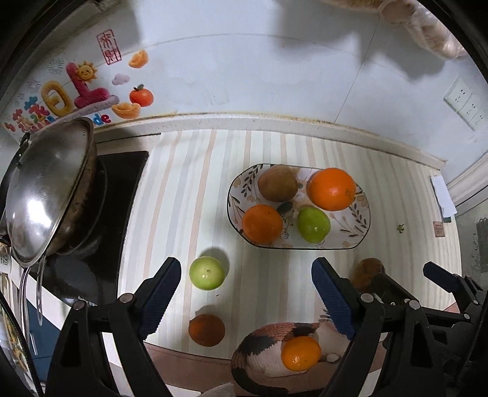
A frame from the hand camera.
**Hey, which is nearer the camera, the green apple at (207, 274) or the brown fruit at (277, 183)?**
green apple

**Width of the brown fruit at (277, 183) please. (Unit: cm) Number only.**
6.3

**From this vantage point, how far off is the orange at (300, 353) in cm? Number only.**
21.1

